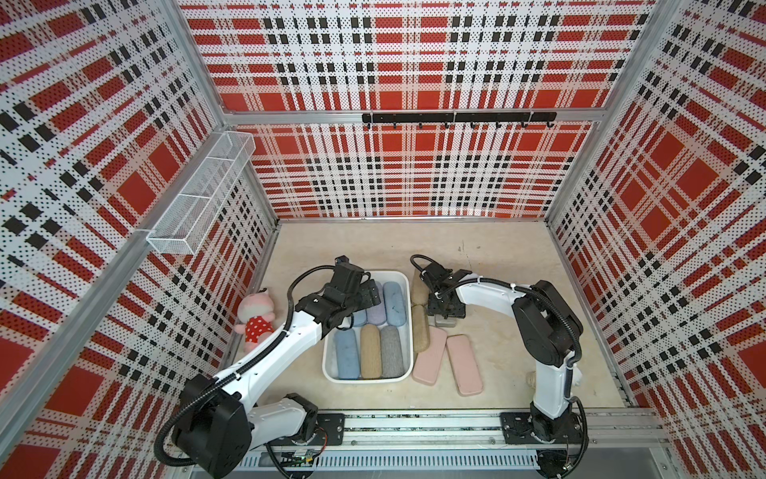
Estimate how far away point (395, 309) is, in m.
0.936
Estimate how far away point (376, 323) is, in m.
0.908
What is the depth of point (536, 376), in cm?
61.0
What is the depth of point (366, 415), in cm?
78.1
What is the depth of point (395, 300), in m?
0.959
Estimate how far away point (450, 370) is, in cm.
84.6
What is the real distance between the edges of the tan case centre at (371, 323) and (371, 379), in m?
0.157
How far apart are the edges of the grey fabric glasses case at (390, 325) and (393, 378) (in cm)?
15.1
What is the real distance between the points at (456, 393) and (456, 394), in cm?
0.3
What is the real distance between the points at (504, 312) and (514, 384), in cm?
36.3
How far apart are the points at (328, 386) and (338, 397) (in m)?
0.041
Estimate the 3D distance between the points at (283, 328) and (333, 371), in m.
0.392
